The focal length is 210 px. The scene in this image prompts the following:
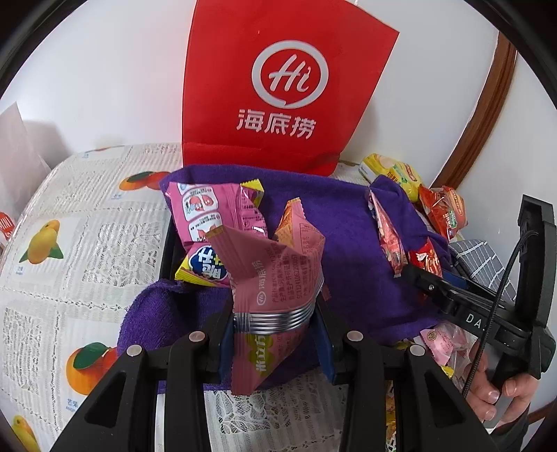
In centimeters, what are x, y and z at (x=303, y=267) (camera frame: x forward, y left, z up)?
(9.0, -1.2, -1.1)

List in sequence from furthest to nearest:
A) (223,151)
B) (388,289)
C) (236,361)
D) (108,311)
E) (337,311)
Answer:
(223,151) → (388,289) → (337,311) → (108,311) → (236,361)

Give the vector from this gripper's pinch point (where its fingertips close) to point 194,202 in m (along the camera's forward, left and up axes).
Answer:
(0.015, 0.058, 0.063)

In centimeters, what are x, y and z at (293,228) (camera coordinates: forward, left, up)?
(10.5, -0.9, 0.6)

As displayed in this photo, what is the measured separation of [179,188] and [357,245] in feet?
0.66

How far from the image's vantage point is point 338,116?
0.752 feet

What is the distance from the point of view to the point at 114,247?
167 mm

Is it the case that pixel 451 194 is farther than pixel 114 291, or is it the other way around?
pixel 451 194

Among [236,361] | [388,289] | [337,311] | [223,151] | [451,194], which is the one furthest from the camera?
[451,194]

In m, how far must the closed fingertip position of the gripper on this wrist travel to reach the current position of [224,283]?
0.04

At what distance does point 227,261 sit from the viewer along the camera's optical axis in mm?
84

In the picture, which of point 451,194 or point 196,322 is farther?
point 451,194

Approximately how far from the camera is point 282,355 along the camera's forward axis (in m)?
0.09

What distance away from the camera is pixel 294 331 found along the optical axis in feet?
0.29

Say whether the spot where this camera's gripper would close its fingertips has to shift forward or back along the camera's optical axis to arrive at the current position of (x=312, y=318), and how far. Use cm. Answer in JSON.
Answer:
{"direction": "back", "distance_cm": 2.9}

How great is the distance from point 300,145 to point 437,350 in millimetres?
295

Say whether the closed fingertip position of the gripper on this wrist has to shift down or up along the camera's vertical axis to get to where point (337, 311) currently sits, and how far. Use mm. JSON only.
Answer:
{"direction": "down", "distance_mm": 28}

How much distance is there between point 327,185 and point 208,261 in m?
0.19

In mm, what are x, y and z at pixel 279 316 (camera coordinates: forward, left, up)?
(86, -2, -31)

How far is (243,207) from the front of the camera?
164 mm

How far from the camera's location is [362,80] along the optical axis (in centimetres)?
18.7

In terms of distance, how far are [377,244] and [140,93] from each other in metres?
0.43

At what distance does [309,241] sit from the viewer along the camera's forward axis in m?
0.10

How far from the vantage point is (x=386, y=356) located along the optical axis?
0.07 meters

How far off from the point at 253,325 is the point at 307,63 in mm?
243

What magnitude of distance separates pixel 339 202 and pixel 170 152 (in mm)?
278
